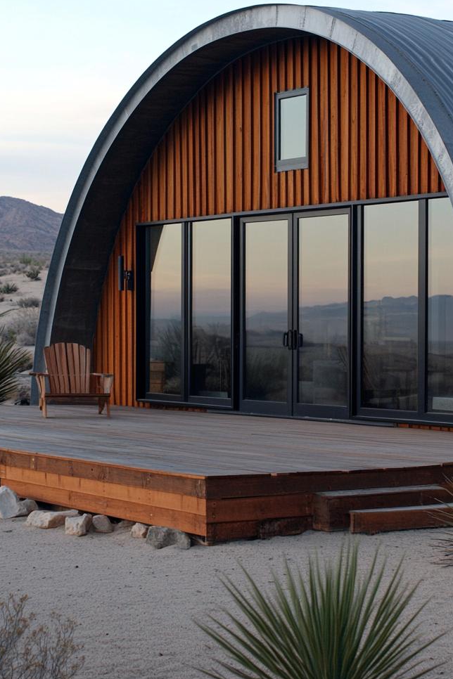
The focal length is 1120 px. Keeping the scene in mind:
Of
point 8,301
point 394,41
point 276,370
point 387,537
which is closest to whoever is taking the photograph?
point 387,537

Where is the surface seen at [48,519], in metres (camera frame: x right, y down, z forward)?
(-1.19, 1.20, 7.55)

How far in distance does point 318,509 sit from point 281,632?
305 cm

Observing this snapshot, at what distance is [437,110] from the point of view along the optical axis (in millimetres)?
9033

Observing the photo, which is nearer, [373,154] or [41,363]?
[373,154]

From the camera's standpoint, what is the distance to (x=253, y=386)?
12183 mm

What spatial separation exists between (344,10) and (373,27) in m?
0.71

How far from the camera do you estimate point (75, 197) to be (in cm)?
1349

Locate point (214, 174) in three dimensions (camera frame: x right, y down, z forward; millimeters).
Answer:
(-132, -1875, 12680)

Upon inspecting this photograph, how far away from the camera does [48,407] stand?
1326 cm

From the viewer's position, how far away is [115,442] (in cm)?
876

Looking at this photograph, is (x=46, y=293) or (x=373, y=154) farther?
(x=46, y=293)

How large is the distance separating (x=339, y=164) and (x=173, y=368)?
357 centimetres

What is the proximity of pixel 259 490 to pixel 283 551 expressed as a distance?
17.5 inches

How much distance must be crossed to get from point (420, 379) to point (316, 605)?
6.73 metres

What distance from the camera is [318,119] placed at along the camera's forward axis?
37.1 ft

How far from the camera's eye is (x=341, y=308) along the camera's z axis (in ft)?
36.1

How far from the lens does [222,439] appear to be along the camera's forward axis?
29.9ft

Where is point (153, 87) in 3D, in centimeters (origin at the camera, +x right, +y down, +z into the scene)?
(-82, -284, 1254)

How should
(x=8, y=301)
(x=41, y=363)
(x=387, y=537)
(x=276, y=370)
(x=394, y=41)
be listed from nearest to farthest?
(x=387, y=537) < (x=394, y=41) < (x=276, y=370) < (x=41, y=363) < (x=8, y=301)

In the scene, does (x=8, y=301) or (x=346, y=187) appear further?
(x=8, y=301)

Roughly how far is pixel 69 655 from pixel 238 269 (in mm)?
8071

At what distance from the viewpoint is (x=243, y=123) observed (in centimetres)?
1228
